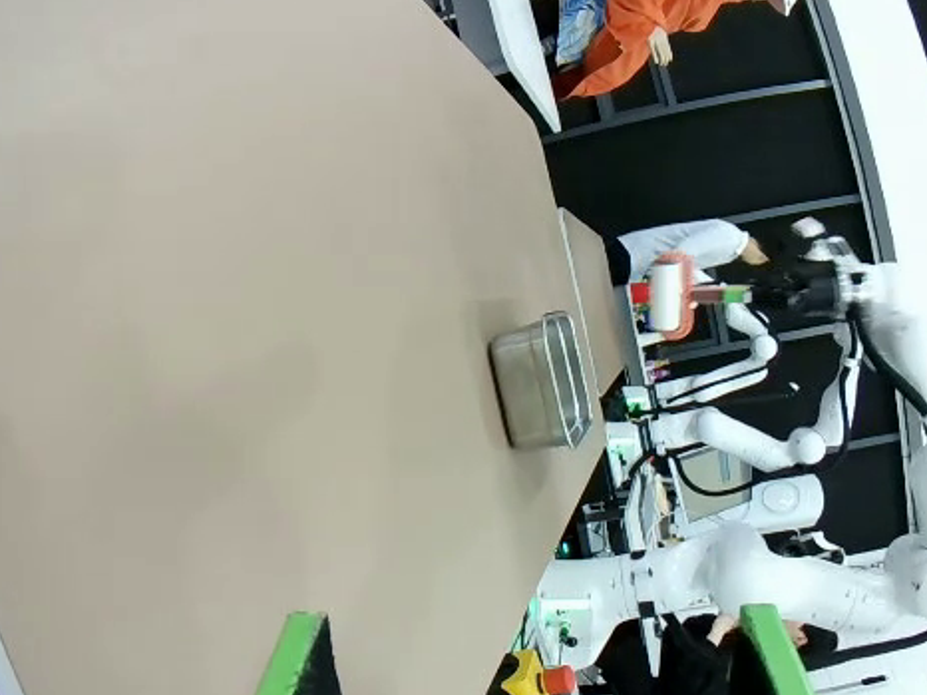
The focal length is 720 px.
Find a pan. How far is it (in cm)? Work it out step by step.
Location: (542, 379)
Opposite edges: (526, 325), (558, 446)
Span in pixels = √((558 - 526)² + (446 - 325)²) = 125 px
Real span ≈ 11.0 cm
Depth = focal length × real span / span in pixels = 720 × 11.0 / 125 = 63.4 cm
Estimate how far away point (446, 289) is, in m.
0.571
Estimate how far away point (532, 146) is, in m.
1.138
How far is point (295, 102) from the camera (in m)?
0.367
